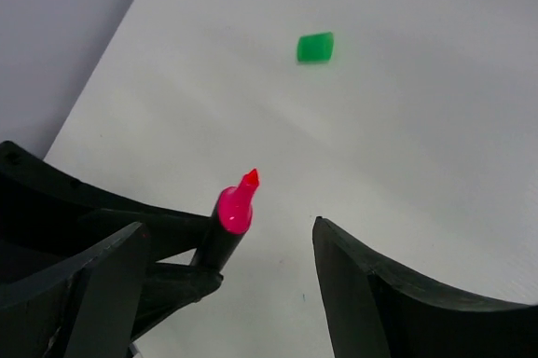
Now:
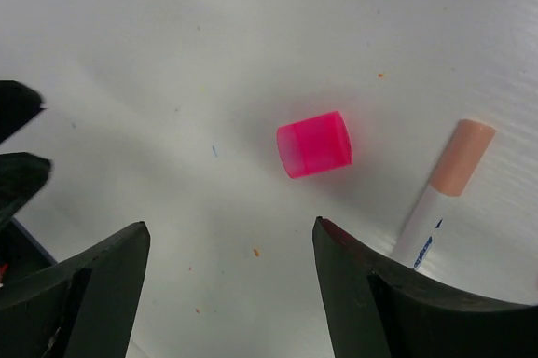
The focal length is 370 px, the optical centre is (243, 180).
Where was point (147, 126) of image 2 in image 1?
[257, 265]
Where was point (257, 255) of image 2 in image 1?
out of view
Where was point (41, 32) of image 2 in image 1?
[191, 176]
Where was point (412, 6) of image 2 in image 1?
[458, 251]
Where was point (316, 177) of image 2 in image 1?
hidden
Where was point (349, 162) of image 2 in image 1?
hidden
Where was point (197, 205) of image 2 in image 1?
[281, 332]
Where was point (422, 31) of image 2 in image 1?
[462, 267]
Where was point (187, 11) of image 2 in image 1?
[309, 203]
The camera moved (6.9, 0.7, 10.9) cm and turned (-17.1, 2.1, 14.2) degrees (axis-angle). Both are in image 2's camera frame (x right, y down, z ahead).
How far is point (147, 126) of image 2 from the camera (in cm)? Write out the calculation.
Match in image 1: (257, 265)
Lens distortion: small
Corrected for the turn = (257, 265) rotated by (17.1, -2.1, -14.2) degrees = (250, 150)
Disparity in x = 250 − 147 = 103 px
Pixels from centre = 250 − 243 = 7 px
Depth = (focal length × move right − pixels from centre × move ahead) / disparity = (370 × 6.9 − 7 × 10.9) / 103 = (2553 − 76.3) / 103 = 2476.7 / 103 = 24.0 cm
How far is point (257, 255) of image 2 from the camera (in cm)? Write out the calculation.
Match in image 1: out of view, so can't triangulate
Depth by eye ≈ 21.6 cm
